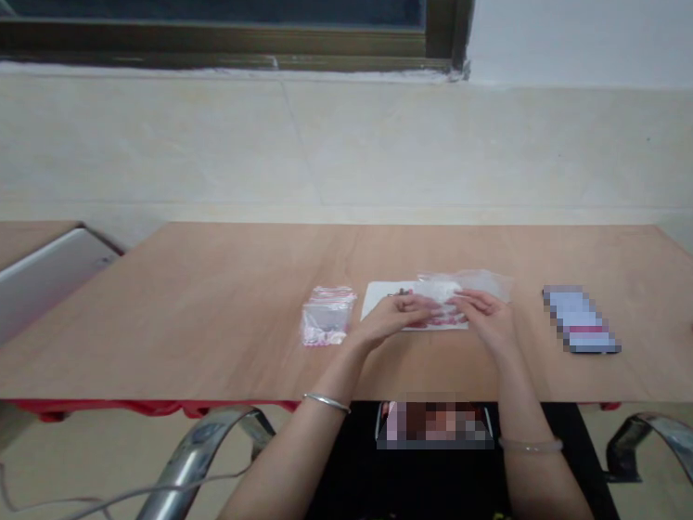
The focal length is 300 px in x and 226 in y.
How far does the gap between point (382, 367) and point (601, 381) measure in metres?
0.304

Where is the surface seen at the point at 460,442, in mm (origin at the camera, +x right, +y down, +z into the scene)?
(143, 311, 353)

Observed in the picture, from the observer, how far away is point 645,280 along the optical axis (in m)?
0.457

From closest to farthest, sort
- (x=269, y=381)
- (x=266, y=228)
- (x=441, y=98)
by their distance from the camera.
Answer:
(x=269, y=381) < (x=441, y=98) < (x=266, y=228)

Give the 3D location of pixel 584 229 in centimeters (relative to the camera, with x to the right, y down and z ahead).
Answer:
(57.1, -10.3, 62.0)

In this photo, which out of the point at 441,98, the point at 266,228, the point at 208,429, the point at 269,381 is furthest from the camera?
the point at 266,228

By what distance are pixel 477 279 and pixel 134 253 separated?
0.737 meters

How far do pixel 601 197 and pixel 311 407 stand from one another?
0.754 meters

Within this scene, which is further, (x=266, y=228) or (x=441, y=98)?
(x=266, y=228)

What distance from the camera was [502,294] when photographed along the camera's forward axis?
48.9cm

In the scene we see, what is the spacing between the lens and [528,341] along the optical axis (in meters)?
0.406

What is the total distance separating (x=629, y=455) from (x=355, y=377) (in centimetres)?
43.6

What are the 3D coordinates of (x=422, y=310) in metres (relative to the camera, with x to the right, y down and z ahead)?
(0.101, 0.091, 0.390)

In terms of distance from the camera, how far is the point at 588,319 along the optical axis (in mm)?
392

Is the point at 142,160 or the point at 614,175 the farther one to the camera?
the point at 142,160

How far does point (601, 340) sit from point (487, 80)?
58.2cm

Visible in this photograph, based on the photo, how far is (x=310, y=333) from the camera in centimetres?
49.6

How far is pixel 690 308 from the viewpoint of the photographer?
386 millimetres

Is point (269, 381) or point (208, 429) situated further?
point (269, 381)

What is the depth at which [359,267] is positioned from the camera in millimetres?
629

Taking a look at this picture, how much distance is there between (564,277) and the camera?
508 mm

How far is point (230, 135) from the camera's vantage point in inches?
25.98

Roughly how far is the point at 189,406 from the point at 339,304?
0.882 metres
